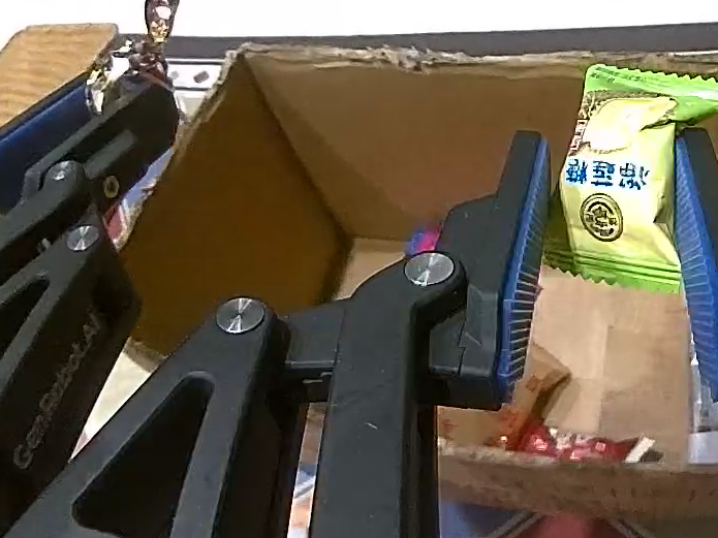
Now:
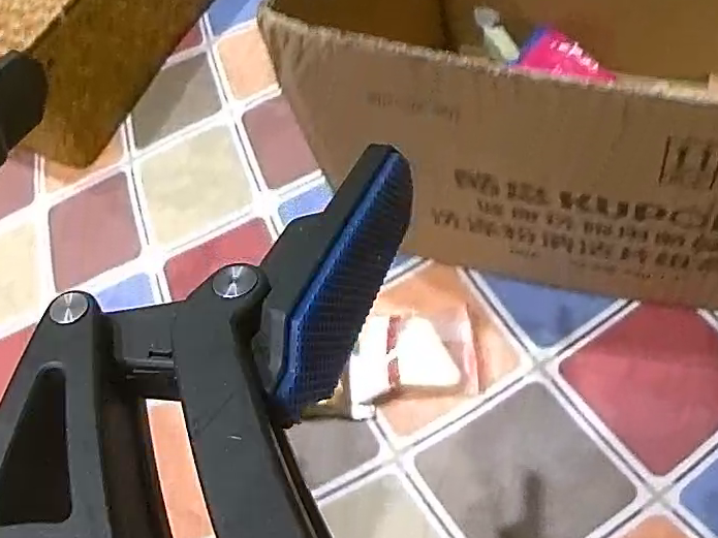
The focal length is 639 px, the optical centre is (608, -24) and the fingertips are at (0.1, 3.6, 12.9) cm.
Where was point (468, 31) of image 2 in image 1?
[357, 227]
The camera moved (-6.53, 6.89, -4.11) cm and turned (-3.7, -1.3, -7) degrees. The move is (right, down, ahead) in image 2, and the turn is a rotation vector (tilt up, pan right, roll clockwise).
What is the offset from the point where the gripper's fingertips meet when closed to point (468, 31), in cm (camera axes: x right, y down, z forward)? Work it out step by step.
Match in image 1: (357, 227)
Lens distortion: too large to triangulate
Depth ≈ 37.0 cm
Right of the camera ≈ -8.3 cm
Down from the camera ≈ 3.2 cm
From the fingertips = (right, down, depth) - fingertips = (-8.3, 3.2, 37.0) - (0.1, 3.6, 12.9) = (-8.4, -0.4, 24.1) cm
Between the fingers? no
